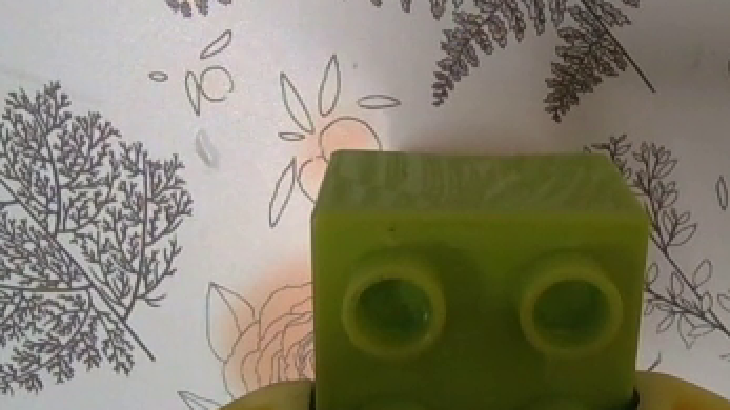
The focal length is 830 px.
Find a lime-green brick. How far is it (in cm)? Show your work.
Position in the image: (480, 280)
Opposite edges: (316, 384), (632, 384)
Span in pixels = 632 - 316 = 316 px
True span ~ 3.2 cm
Distance from the camera = focal length * true span / span in pixels = 830 * 3.2 / 316 = 8.4 cm
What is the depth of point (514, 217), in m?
0.079
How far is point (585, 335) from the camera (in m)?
0.079
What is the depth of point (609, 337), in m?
0.078
